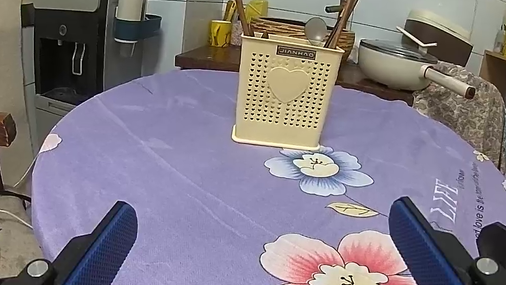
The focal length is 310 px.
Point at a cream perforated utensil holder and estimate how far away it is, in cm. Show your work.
Pixel: (286, 74)
Opposite edges: (238, 86), (329, 98)
Apparent size = √((329 - 238)² + (98 - 86)²) = 92 px
True size ≈ 12.9 cm
Distance from the camera = focal length · true size / apparent size = 310 · 12.9 / 92 = 43.5 cm
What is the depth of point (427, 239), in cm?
7.9
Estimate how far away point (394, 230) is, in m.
0.102
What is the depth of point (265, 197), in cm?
33.8
